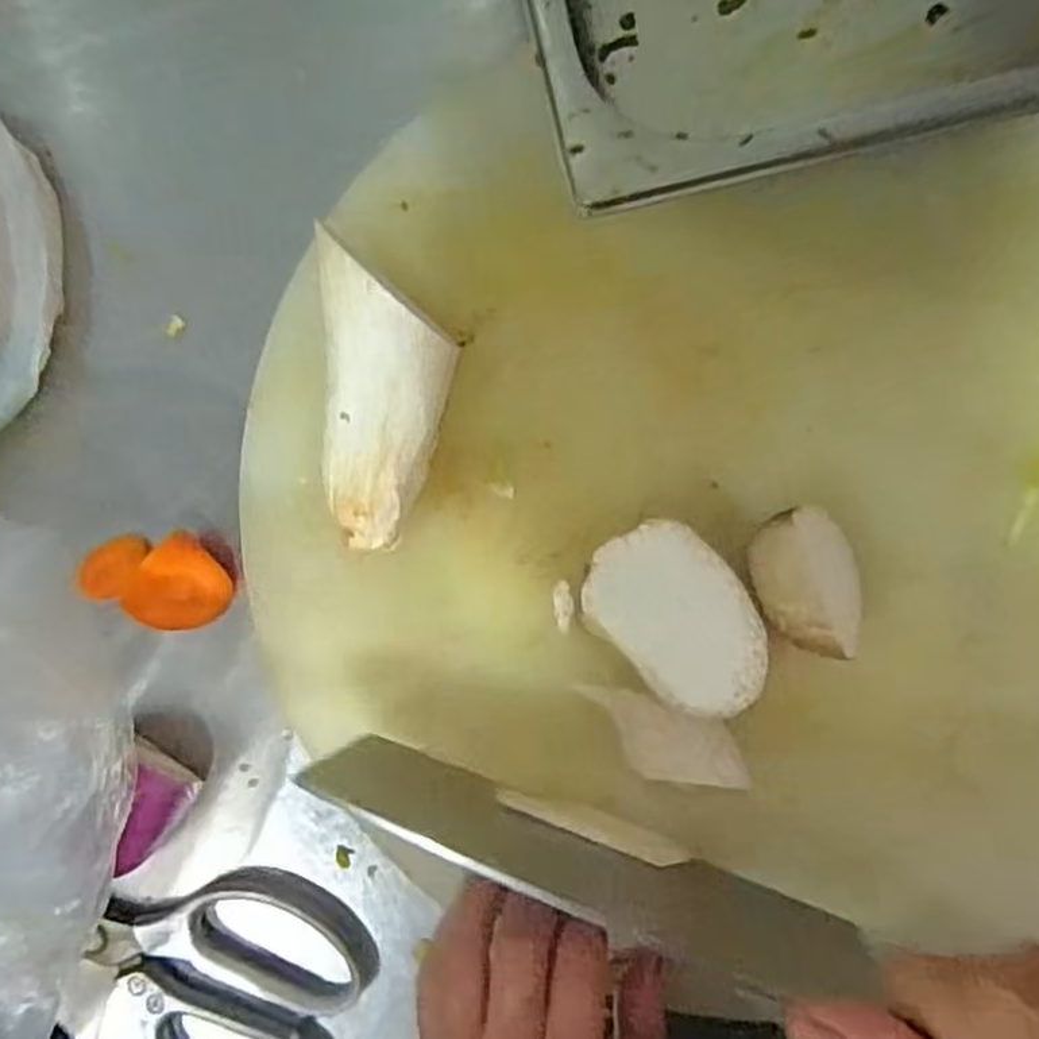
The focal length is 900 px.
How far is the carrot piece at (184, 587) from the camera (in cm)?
42.8
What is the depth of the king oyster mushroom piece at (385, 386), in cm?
37.5
